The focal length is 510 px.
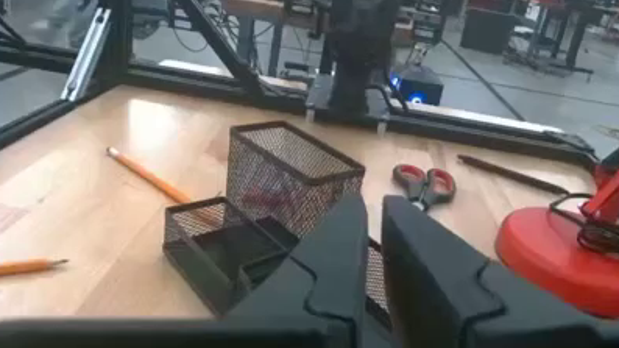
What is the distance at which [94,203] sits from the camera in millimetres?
454

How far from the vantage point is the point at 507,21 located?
12.813 ft

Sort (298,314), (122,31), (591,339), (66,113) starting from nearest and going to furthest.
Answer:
(591,339) < (298,314) < (66,113) < (122,31)

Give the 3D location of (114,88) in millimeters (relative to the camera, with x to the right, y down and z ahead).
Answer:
(-284, -126, 745)

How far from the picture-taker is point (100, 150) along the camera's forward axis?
0.550 m

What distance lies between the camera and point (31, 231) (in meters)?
0.402

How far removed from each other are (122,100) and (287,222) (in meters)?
0.432

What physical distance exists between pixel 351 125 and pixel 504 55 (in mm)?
3691

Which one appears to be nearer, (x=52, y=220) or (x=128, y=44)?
(x=52, y=220)

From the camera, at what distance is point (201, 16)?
0.707m

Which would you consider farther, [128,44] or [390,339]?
[128,44]

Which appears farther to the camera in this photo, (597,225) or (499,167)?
(499,167)

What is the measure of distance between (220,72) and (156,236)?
471mm

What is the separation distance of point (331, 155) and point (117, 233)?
185 millimetres

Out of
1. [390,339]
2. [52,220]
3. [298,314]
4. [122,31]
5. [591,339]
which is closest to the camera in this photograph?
[591,339]

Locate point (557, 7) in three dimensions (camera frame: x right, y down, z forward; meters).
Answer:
(1.952, -1.312, 3.857)

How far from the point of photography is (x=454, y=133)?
29.61 inches

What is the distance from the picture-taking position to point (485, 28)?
393.0 cm

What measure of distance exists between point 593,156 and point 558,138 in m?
0.065

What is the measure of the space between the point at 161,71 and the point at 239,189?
1.520ft

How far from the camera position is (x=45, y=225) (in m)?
0.413

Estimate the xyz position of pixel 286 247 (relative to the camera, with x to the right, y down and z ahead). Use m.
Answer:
(-0.016, 0.051, 0.362)

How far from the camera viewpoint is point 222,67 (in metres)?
0.944
